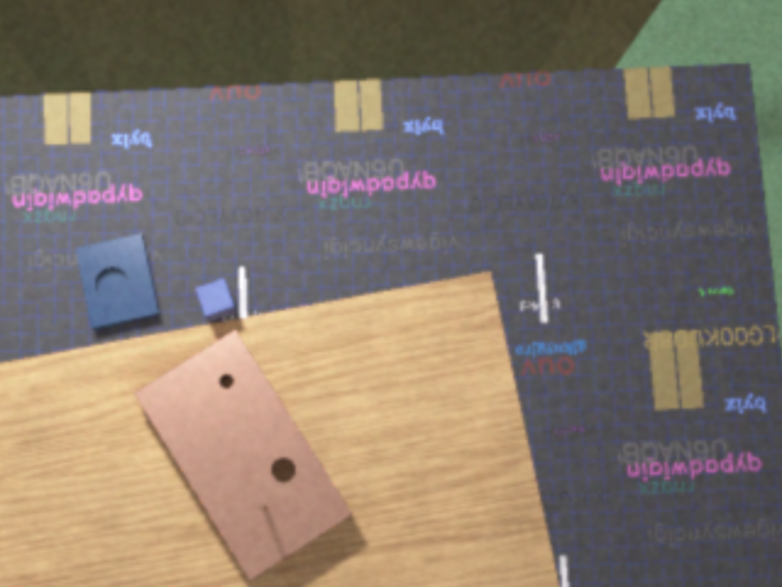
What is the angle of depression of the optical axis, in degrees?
77

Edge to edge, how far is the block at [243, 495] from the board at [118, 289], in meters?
0.05

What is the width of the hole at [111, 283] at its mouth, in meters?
0.03

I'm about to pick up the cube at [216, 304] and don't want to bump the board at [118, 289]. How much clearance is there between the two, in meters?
0.04

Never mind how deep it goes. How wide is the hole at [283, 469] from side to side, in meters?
0.02

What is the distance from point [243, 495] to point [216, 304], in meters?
0.16

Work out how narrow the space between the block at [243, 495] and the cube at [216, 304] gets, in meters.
0.02

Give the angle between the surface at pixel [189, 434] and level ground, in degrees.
0

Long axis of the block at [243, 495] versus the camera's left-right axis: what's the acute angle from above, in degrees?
57

